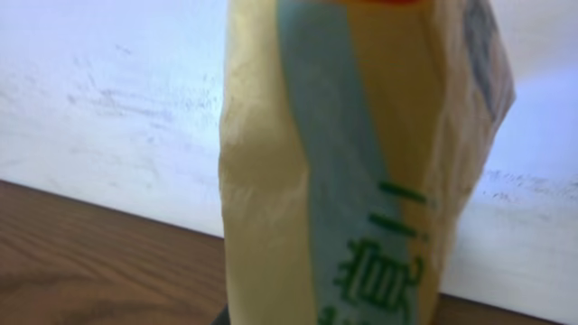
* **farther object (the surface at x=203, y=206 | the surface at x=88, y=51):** the surface at x=203, y=206
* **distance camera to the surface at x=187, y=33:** 143 millimetres
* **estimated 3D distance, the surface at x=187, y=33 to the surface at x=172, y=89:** 40 millimetres
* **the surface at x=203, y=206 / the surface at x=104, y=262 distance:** 114 millimetres
